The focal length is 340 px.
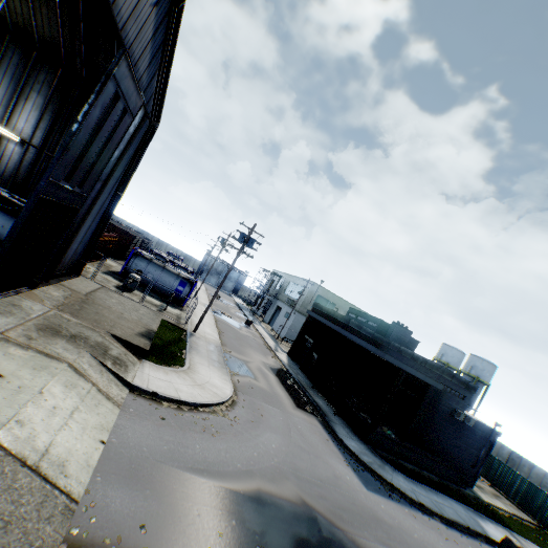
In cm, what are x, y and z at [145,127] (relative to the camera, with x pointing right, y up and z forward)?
(-749, 852, 1948)

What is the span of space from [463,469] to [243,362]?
62.4ft

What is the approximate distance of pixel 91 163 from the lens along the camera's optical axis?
15170mm

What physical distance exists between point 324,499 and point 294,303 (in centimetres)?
4009

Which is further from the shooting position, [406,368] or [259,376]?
[259,376]

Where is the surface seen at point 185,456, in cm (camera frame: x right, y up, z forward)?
(-290, -602, 1112)

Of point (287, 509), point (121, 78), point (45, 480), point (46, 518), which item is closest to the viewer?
point (46, 518)

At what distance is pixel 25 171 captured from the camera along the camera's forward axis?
797 inches

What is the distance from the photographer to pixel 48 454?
25.6 ft

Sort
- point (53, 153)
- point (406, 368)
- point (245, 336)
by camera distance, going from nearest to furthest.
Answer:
1. point (53, 153)
2. point (406, 368)
3. point (245, 336)

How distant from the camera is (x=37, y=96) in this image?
19262 mm

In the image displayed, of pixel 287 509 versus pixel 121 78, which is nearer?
pixel 287 509

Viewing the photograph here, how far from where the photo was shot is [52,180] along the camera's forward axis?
40.5ft

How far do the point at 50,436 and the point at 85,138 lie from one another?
1047 centimetres

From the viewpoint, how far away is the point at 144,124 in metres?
19.0

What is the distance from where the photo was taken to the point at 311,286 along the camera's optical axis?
50.7m

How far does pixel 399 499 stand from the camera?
676 inches

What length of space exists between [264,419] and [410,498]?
874 centimetres

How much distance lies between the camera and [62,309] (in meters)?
15.4

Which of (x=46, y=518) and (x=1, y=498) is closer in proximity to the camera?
(x=1, y=498)

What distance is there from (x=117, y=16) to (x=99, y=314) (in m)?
12.9

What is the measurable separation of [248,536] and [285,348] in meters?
35.4

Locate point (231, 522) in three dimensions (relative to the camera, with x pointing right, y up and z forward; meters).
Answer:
(-1.19, -6.89, 9.35)
